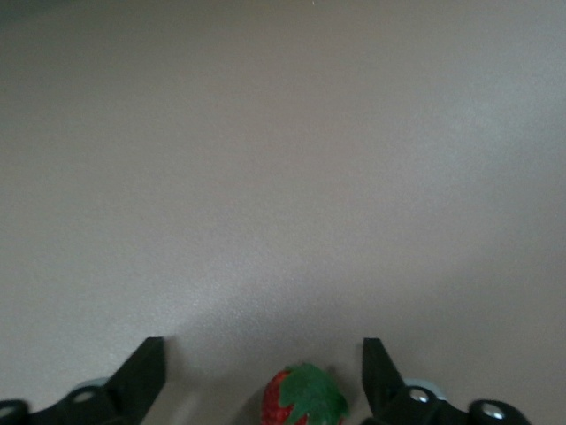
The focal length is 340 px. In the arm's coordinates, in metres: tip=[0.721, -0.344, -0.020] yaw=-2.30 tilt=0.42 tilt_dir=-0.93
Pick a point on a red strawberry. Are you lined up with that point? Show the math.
Red strawberry: at (302, 399)
Going straight down, the gripper lands at: (264, 346)
Gap right in the picture ~ 0.014 m
Gap up in the picture ~ -0.019 m
Picture right, in the arm's axes = (cos(yaw), sin(yaw)) = (cos(-2.30), sin(-2.30)) = (-0.666, -0.746)
Picture up, in the arm's axes = (-sin(yaw), cos(yaw)) = (0.746, -0.666)
Move = gap right * picture right + gap up * picture up = 0.014 * (-0.666, -0.746) + (-0.019) * (0.746, -0.666) = (-0.023, 0.002) m
New position = tip + move = (0.721, -0.344) + (-0.023, 0.002) = (0.698, -0.342) m
Length of the move = sqrt((-0.023)**2 + 0.002**2) = 0.023 m
Lined up (within 0.02 m)? 0.023 >= 0.02, so no
